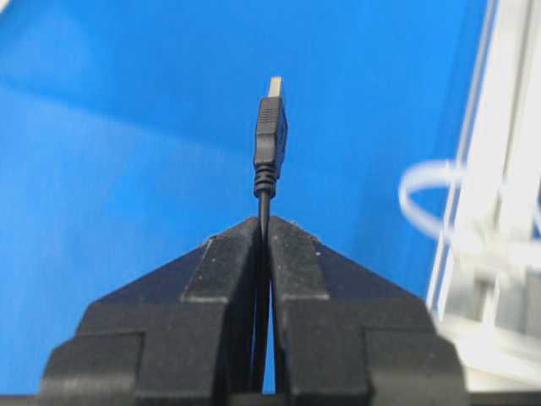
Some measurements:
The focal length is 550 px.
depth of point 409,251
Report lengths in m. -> approx. 0.238 meters
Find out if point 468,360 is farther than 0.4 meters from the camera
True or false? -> false
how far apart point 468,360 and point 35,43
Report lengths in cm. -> approx. 26.3 centimeters
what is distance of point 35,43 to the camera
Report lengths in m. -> approx. 0.296 meters
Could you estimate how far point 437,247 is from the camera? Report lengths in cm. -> approx. 23.8 centimeters
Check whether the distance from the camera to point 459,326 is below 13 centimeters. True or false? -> false
